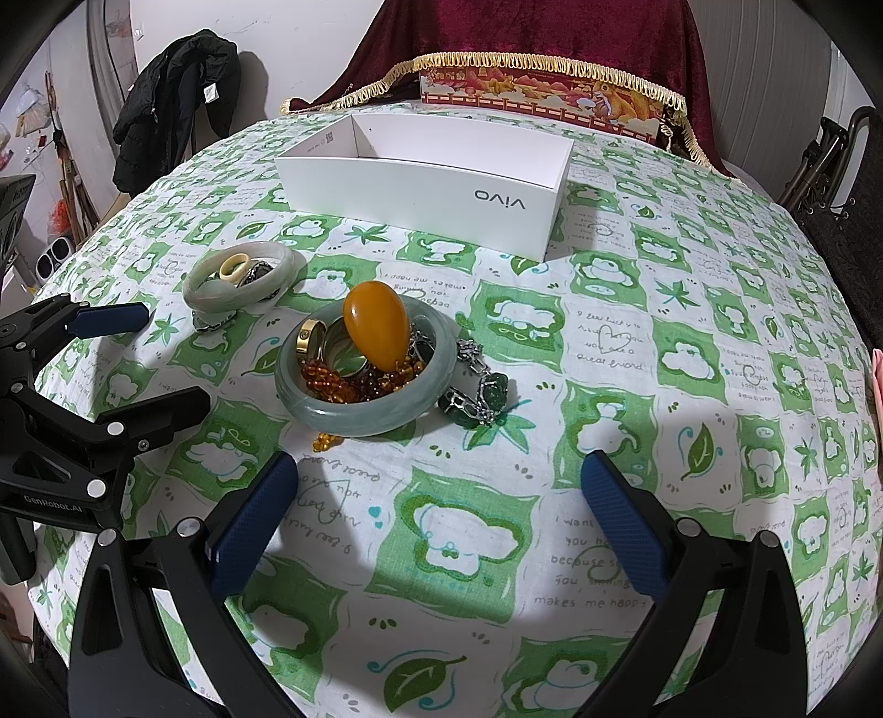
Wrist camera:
which is smaller irl, the amber oval stone or the white box at pixel column 483, row 183
the amber oval stone
Toward the amber oval stone at pixel column 375, row 317, how far does the white box at pixel column 483, row 183 need to go in each camera direction: left/right, up/down, forward/back? Use inches. Roughly is fine.
left by 2 inches; down by 3 inches; back by 1 inch
